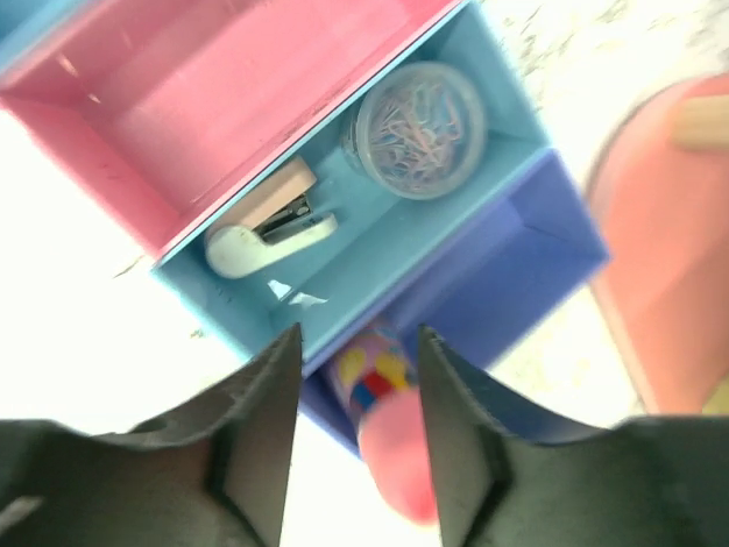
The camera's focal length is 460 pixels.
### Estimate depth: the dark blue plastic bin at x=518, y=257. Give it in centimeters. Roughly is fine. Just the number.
28

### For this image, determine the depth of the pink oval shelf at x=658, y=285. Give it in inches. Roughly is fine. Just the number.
12

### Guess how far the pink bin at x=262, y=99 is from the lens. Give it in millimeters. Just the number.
229

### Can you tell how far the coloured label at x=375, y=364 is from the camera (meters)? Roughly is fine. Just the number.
0.21

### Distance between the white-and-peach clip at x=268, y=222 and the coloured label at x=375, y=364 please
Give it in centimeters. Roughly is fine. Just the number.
9

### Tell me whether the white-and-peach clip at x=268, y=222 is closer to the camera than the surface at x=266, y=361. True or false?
false

